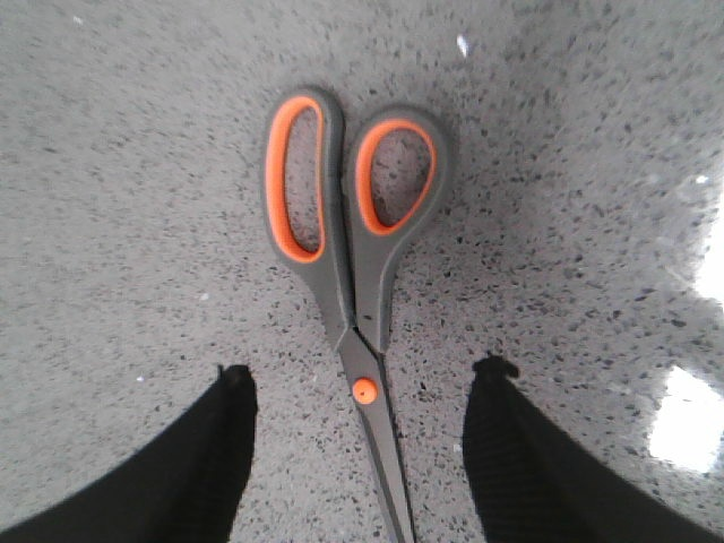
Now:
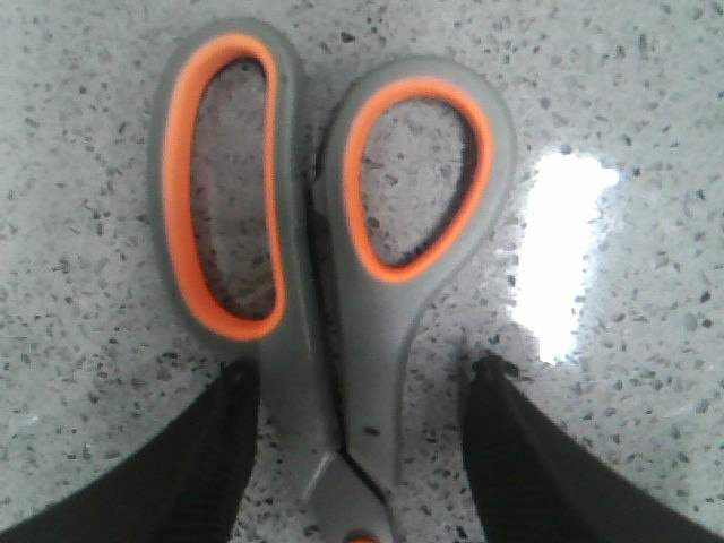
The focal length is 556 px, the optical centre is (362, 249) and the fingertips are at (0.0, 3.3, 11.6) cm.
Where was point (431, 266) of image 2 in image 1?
[403, 226]
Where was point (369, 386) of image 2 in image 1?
[369, 293]
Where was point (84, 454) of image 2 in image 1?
[230, 318]
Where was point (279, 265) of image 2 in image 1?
[322, 223]
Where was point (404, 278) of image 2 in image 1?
[388, 233]
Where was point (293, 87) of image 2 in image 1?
[332, 124]
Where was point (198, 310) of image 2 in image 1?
[282, 245]
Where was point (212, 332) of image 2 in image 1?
[288, 257]
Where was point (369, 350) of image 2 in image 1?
[368, 273]
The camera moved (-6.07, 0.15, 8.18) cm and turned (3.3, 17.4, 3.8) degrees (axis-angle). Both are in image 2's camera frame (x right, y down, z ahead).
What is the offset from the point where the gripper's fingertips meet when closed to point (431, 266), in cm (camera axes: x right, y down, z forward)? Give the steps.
Same point in image 1: (403, 226)
Lens distortion: small
With the camera's turn undone = (403, 226) rotated by (-3.3, -17.4, -3.8) degrees = (231, 261)
Shift in x = 231 - 431 = -200 px
Pixels from centre = 231 - 362 = -131 px
Depth = (focal length * move right - pixels from centre * move ahead) / shift = (556 * (-6.07) - (-131) * 8.18) / (-200) = (-3374.92 - (-1071.58)) / (-200) = -2303.34 / (-200) = 11.5 cm
Right of the camera = (x - centre x) * depth / focal length = (431 - 362) * 11.5 / 556 = 1.4 cm
Down from the camera = (y - centre y) * depth / focal length = (266 - 249) * 11.5 / 556 = 0.4 cm
From the fingertips = (right, down, depth) - fingertips = (1.4, 0.4, 11.5) - (0.0, 3.3, 11.6) = (1.4, -2.9, -0.1) cm
Would the fingertips close on that exact spot? no
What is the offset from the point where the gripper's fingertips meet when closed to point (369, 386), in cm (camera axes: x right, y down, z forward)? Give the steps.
Same point in image 1: (369, 293)
Lens distortion: small
With the camera's turn undone = (369, 293) rotated by (-3.3, -17.4, -3.8) degrees = (199, 333)
Shift in x = 199 - 369 = -170 px
Pixels from centre = 199 - 362 = -163 px
Depth = (focal length * move right - pixels from centre * move ahead) / shift = (556 * (-6.07) - (-163) * 8.18) / (-170) = (-3374.92 - (-1333.34)) / (-170) = -2041.58 / (-170) = 12.0 cm
Right of the camera = (x - centre x) * depth / focal length = (369 - 362) * 12.0 / 556 = 0.2 cm
Down from the camera = (y - centre y) * depth / focal length = (386 - 249) * 12.0 / 556 = 3.0 cm
From the fingertips = (right, down, depth) - fingertips = (0.2, 3.0, 12.0) - (0.0, 3.3, 11.6) = (0.2, -0.3, 0.4) cm
Would the fingertips close on that exact spot? yes
